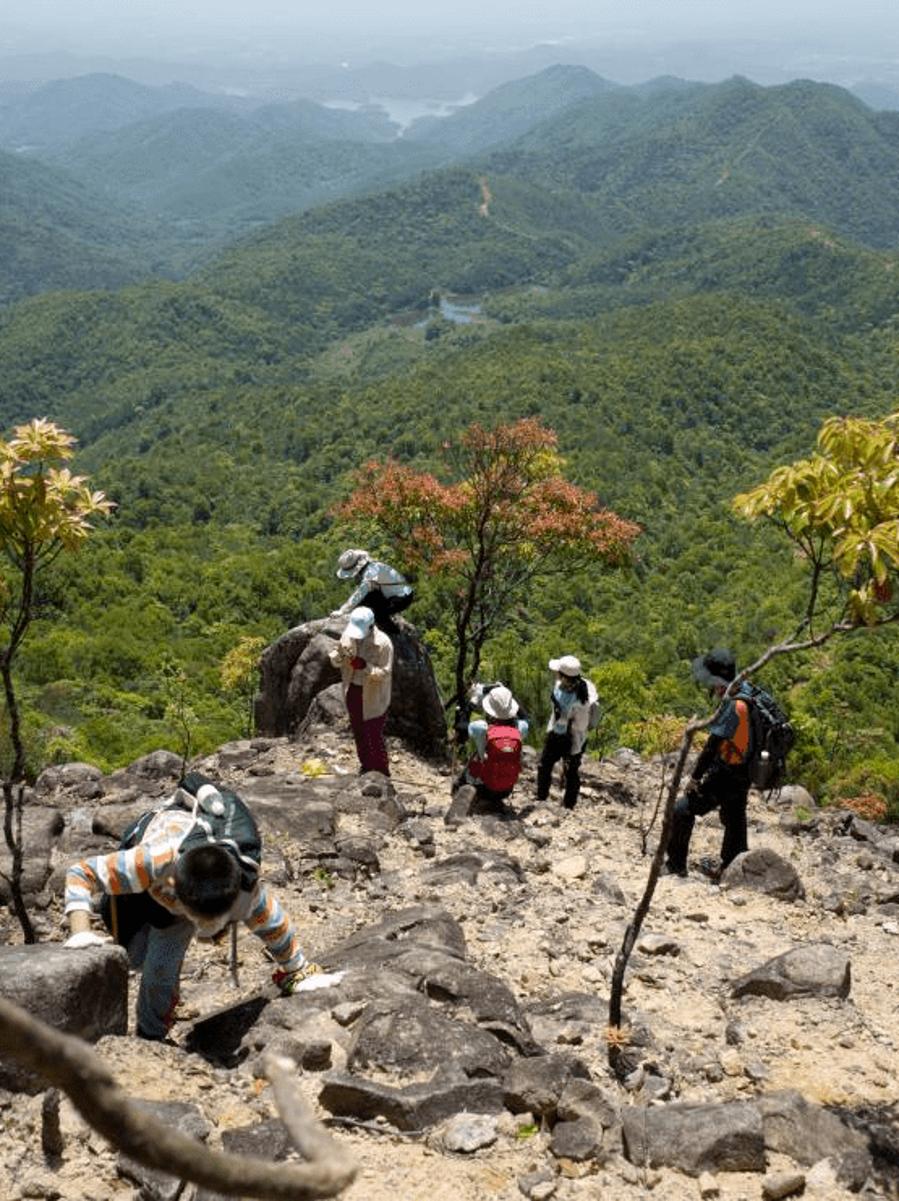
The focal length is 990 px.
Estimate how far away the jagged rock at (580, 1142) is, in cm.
514.1
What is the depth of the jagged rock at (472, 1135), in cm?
513.7
